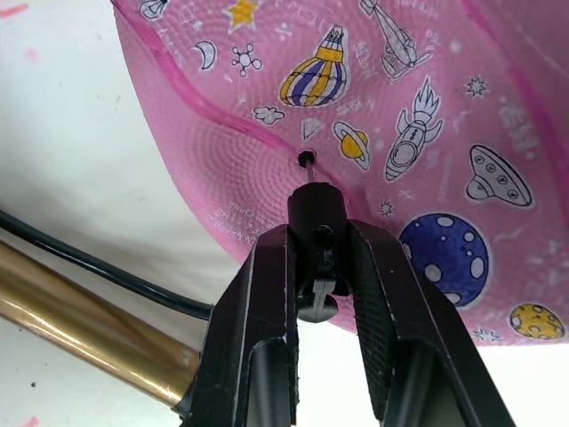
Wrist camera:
Does point (518, 318) lie beyond 17 cm of the camera?
Answer:
No.
Does point (352, 172) lie beyond 6 cm of the camera?
Answer:
Yes.
Does point (524, 233) lie beyond 20 cm of the camera?
Answer:
No.
Does point (44, 85) lie beyond 25 cm of the camera?
Answer:
No.
